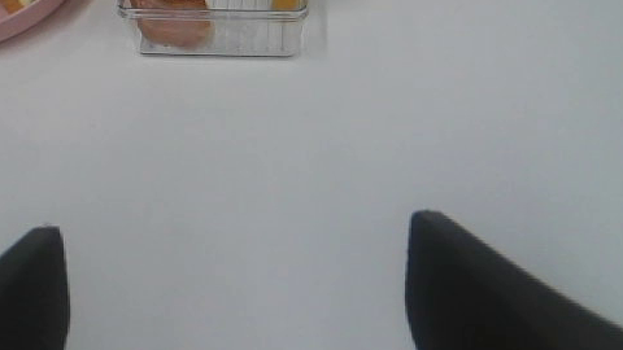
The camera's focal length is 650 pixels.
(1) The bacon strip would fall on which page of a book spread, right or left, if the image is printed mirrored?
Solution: Right
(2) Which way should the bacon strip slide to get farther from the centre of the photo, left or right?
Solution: Left
